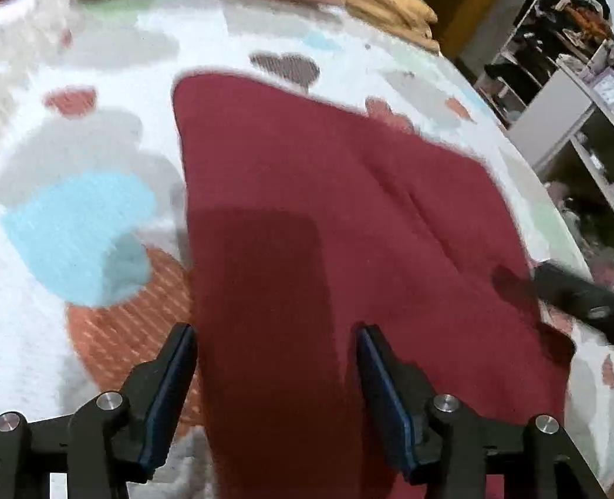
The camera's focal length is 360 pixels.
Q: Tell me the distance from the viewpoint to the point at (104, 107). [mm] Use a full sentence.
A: In this image, the depth of the point at (104, 107) is roughly 222 mm.
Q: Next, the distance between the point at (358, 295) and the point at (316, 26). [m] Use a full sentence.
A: A string stretched from the point at (358, 295) to the point at (316, 26) would measure 0.454 m.
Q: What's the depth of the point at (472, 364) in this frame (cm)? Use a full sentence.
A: The point at (472, 364) is at a depth of 14.1 cm.
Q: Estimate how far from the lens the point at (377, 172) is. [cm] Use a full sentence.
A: The distance between the lens and the point at (377, 172) is 17.8 cm.
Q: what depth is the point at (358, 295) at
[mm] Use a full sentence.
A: Looking through the camera, the point at (358, 295) is about 140 mm away.
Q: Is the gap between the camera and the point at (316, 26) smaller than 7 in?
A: no
